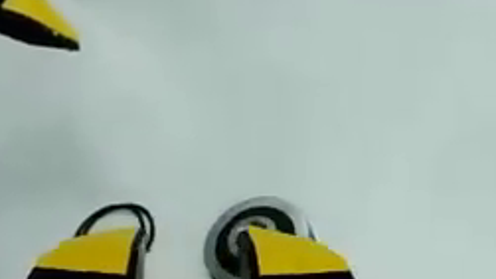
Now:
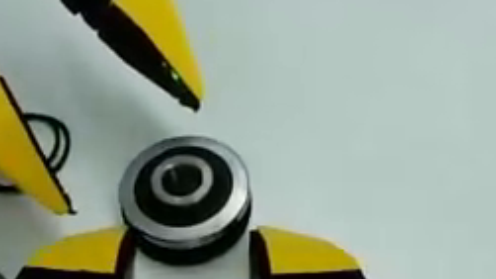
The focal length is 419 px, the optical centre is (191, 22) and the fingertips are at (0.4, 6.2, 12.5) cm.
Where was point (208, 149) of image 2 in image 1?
[268, 206]
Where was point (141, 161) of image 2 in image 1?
[218, 227]
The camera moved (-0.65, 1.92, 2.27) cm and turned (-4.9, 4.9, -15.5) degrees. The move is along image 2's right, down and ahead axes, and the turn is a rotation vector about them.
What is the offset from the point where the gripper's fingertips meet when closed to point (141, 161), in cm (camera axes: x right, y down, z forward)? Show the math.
Match in image 1: (218, 227)
Lens distortion: too large to triangulate
Depth ~ 13.4 cm
Right of the camera ~ -1.7 cm
Down from the camera ~ 4.6 cm
Offset = (right, down, depth) - fingertips = (-1.7, 4.6, 13.4) - (0.4, 6.2, 12.5) = (-2.1, -1.6, 0.9) cm
If I closed now, would that point be between the fingertips? maybe
